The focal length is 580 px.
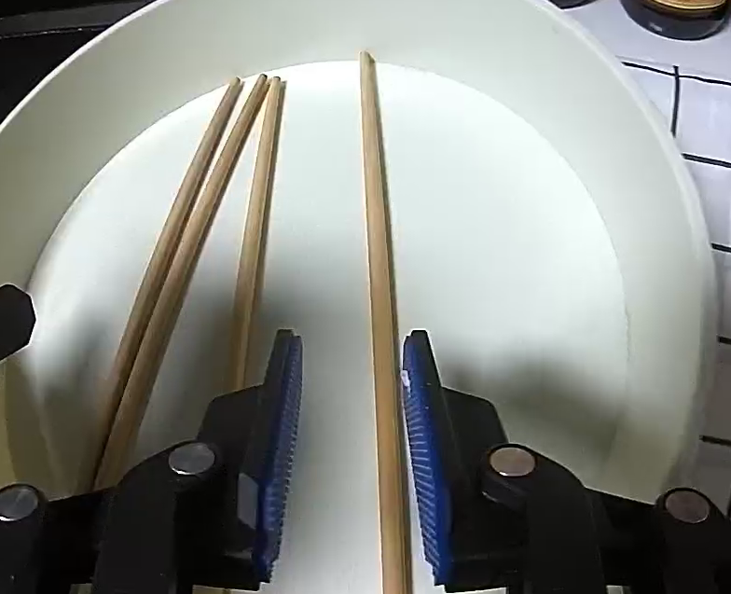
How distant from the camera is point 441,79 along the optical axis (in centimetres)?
23.4

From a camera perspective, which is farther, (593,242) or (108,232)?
(108,232)

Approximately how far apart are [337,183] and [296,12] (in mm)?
83

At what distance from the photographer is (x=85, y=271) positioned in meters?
0.241

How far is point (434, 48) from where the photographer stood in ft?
0.737

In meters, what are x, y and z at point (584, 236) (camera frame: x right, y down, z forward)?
(0.078, -0.020, 0.193)

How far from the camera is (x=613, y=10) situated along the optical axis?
0.266 m

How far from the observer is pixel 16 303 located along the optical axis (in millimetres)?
139

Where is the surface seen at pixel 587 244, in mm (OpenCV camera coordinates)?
(78, -17, 191)

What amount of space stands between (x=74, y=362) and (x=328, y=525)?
0.423ft

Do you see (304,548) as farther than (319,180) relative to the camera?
No

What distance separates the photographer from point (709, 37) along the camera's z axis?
0.800 feet

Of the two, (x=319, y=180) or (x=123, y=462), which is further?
(x=319, y=180)

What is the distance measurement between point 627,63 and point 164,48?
21.4 centimetres

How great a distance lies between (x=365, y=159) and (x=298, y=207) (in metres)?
0.033

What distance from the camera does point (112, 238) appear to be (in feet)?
0.803

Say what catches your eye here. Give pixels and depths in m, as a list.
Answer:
- white bowl (646, 182): 0.151 m

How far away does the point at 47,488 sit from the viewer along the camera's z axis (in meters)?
0.199
